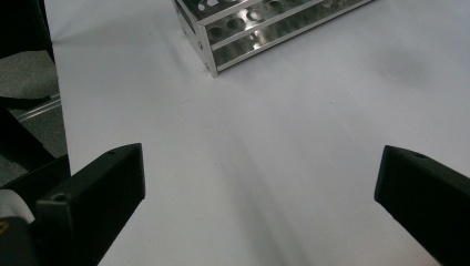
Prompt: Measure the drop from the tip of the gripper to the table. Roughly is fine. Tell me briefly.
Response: The tips are 100 millimetres up.

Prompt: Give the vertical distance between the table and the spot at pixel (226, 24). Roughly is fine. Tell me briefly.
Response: It's 45 millimetres up.

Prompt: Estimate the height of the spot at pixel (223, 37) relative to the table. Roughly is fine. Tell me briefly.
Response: Its height is 43 millimetres.

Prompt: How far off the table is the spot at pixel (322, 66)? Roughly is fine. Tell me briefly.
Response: It's 0 millimetres up.

